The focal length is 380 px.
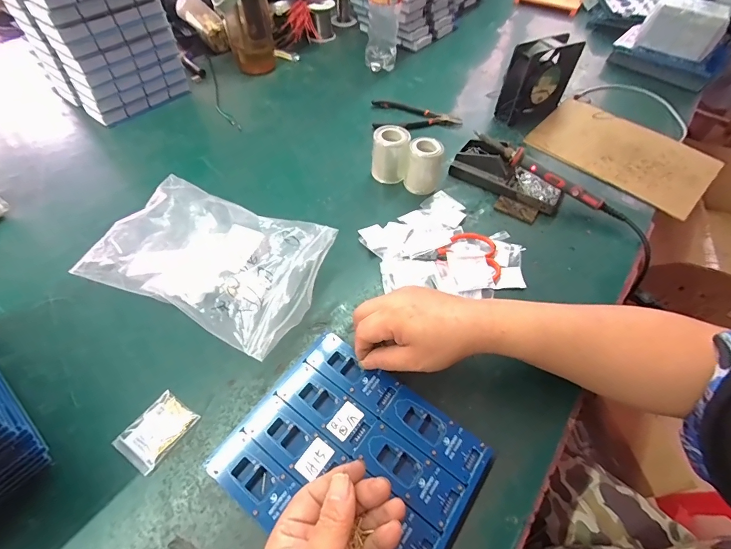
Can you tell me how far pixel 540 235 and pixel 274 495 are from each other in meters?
0.436

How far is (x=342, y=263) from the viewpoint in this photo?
1.542 ft

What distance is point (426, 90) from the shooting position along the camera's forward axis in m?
0.741

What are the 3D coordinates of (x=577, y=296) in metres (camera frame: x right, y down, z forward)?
(0.255, 0.026, 0.455)

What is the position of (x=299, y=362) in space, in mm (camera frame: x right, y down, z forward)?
(-66, 88, 379)

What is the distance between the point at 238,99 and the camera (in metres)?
0.690

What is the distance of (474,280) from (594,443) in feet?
2.675

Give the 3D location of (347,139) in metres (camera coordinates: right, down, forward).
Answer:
(-0.029, -0.226, 0.632)

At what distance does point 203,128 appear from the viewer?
2.078ft

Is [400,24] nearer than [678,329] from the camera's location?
No

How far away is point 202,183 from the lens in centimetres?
54.1

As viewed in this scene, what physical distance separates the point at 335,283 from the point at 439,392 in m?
0.172

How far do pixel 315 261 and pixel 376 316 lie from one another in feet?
0.309

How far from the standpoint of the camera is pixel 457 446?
335 mm

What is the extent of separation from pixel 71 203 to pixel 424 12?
2.478 feet

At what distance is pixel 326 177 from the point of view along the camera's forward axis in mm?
571

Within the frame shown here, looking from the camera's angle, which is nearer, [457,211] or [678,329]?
[678,329]

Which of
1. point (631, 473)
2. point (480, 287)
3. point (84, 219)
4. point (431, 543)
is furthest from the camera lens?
point (631, 473)

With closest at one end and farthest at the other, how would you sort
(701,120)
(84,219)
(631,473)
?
(84,219), (631,473), (701,120)

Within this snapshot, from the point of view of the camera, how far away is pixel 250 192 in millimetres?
540

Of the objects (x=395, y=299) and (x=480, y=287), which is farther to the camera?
(x=480, y=287)

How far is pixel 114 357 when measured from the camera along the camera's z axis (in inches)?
15.29

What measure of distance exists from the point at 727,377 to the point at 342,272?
35.8cm
